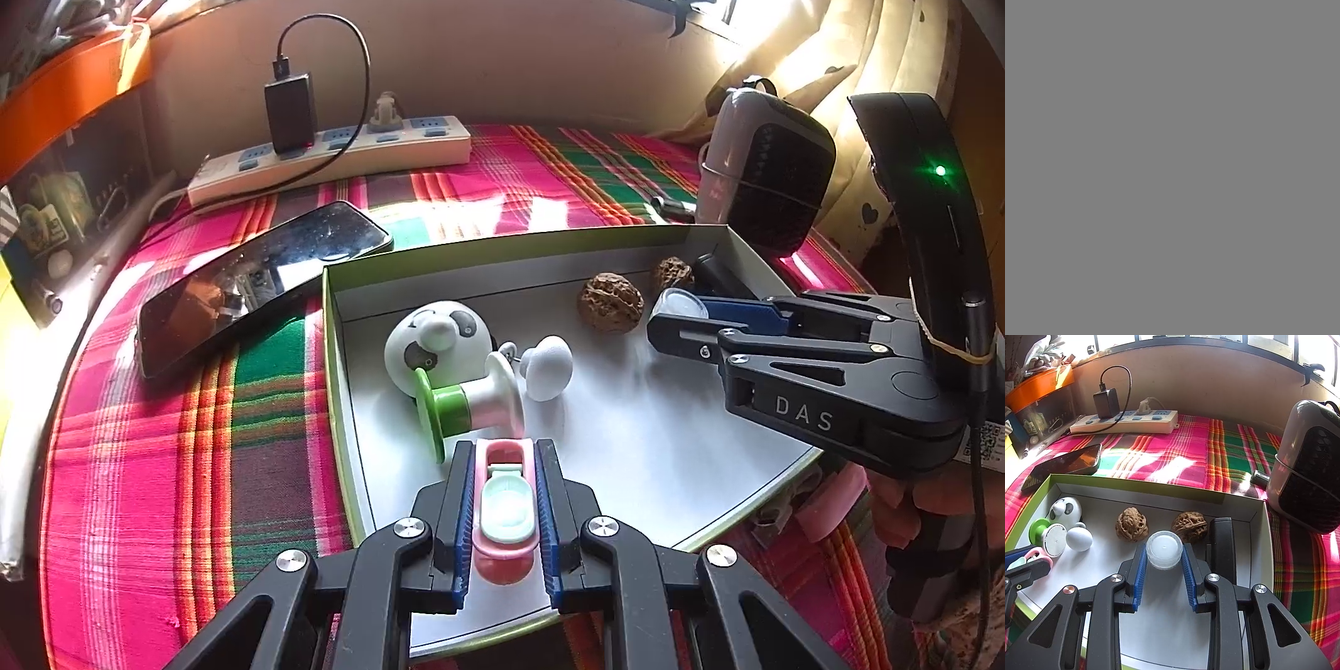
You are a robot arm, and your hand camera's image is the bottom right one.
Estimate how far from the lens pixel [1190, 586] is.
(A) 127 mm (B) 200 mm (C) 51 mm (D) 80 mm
D
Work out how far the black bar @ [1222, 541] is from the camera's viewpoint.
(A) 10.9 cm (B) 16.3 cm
A
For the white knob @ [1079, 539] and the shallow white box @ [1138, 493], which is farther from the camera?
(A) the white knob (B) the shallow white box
B
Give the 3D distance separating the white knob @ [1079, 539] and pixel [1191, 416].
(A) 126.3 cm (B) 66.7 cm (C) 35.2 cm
C
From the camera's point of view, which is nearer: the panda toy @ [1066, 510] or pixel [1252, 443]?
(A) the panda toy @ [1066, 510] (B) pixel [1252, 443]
A
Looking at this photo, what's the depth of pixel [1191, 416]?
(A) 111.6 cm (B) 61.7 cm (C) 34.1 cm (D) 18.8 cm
C
